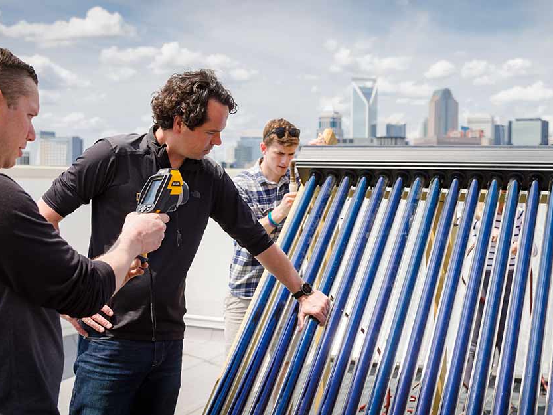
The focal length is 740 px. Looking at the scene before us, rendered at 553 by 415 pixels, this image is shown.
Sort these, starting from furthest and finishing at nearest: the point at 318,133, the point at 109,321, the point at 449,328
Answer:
the point at 318,133 > the point at 109,321 > the point at 449,328

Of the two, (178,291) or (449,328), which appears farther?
(178,291)

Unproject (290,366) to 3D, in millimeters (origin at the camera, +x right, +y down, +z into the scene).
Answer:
(34, 385, 1800)

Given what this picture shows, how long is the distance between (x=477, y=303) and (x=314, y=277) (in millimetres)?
444

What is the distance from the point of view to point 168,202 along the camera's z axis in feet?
6.04

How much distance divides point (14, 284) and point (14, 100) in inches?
15.4

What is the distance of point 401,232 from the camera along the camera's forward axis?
6.80ft

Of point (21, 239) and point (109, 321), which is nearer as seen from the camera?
point (21, 239)

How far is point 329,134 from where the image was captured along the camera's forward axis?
112 inches

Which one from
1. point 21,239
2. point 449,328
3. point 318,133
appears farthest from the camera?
point 318,133

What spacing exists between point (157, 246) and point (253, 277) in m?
1.89

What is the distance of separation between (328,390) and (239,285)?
202cm

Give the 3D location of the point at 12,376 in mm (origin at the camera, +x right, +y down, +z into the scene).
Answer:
(-533, 343, 1560)

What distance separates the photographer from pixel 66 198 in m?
2.36

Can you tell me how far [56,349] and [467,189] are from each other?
1223 mm

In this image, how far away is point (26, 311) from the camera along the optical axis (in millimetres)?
1576

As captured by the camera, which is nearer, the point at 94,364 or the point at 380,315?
the point at 380,315

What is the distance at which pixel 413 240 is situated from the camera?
7.03 ft

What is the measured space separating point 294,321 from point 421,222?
1.52ft

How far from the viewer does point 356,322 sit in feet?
6.09

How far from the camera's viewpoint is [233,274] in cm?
372

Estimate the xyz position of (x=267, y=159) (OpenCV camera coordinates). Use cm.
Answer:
(-5, -25, 392)

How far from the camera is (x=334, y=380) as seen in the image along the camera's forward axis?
1.71 metres
